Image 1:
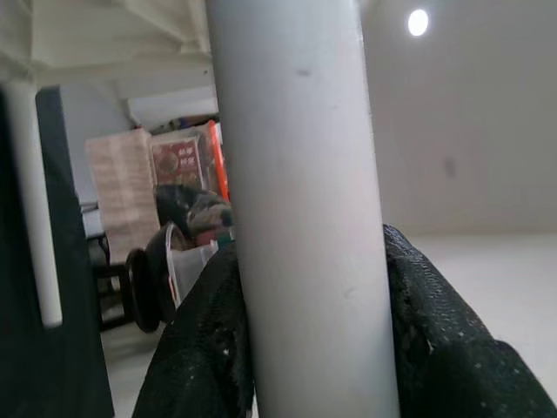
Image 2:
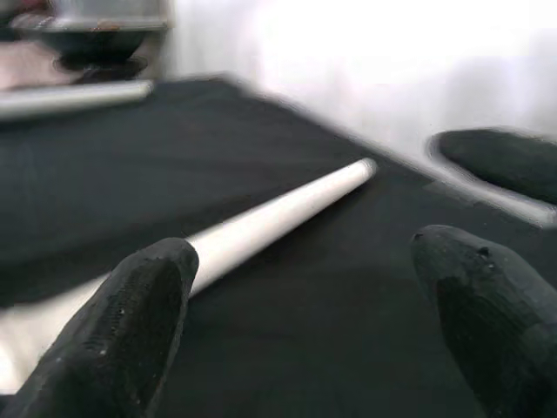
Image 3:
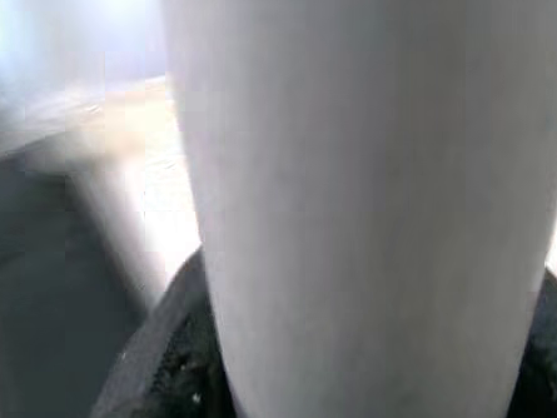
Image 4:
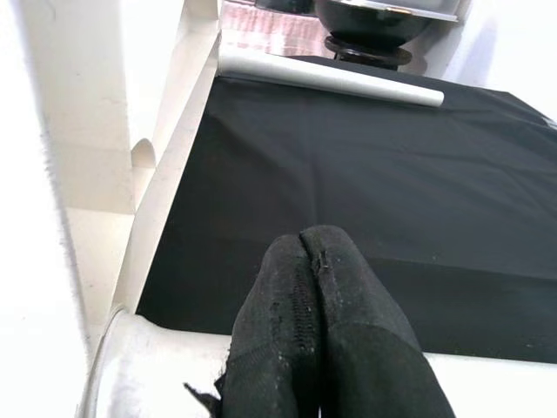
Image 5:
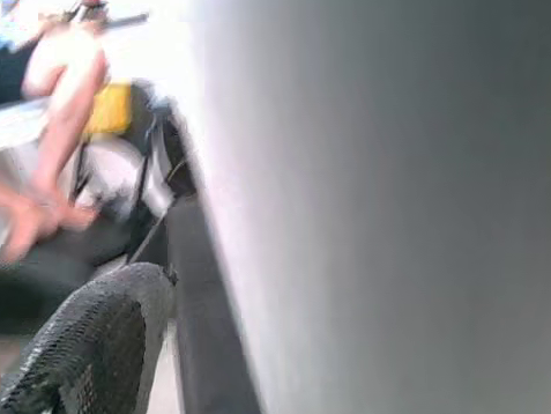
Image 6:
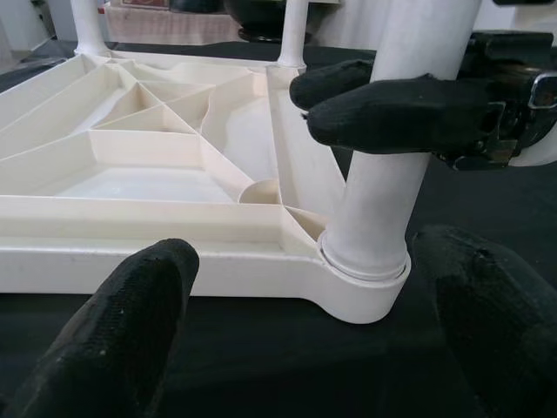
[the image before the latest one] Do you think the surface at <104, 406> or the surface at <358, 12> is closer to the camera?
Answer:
Closer: the surface at <104, 406>
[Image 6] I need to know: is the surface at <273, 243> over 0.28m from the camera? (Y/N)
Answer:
N.
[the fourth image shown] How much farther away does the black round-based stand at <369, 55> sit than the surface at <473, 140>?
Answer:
The black round-based stand at <369, 55> sits 0.509m further back.
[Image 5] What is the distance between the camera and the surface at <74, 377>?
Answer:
0.062m, roughly.
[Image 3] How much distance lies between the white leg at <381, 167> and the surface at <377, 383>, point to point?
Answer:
Roughly 0.022m in a straight line.
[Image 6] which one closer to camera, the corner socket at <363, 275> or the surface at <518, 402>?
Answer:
The surface at <518, 402> sits closer.
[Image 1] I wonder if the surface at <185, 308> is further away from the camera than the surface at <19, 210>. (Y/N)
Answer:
N.
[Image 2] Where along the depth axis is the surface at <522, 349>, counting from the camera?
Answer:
Roughly 0.060m from the viewpoint.
